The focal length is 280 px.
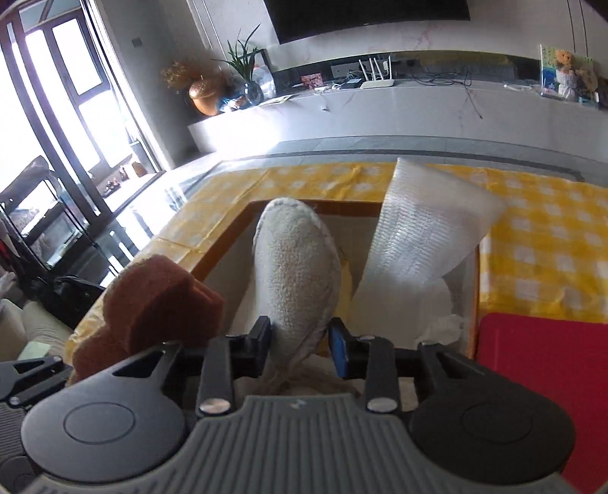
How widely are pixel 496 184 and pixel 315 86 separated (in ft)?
5.40

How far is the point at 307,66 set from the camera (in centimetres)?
160.0

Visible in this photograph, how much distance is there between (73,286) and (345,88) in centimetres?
161.9

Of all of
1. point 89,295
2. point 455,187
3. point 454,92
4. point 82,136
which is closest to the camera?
point 455,187

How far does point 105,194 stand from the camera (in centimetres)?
241.2

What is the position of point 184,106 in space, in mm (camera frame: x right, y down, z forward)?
(-1026, -1315, 2118)

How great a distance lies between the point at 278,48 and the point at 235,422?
209.0cm

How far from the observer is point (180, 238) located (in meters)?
0.49

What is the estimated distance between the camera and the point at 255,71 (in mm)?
1702

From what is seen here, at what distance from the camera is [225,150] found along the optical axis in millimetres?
2104

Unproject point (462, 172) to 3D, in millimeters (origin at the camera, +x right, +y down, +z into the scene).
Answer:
(260, -133, 393)

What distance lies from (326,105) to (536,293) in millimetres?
1593

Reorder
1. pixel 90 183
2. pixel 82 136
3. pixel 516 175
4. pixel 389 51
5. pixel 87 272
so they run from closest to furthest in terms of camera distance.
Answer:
1. pixel 516 175
2. pixel 389 51
3. pixel 87 272
4. pixel 90 183
5. pixel 82 136

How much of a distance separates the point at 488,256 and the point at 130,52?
2696 millimetres

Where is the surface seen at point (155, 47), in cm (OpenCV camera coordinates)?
(-126.6, -181.3, 174.2)

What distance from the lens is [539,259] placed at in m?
0.24

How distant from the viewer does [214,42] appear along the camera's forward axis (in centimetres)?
165.5

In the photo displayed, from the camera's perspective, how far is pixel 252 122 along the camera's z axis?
1813 millimetres

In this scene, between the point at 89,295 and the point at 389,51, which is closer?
the point at 89,295

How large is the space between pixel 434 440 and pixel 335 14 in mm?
1793

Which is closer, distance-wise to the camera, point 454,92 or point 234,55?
point 454,92

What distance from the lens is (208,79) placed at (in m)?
1.81

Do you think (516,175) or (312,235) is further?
(516,175)
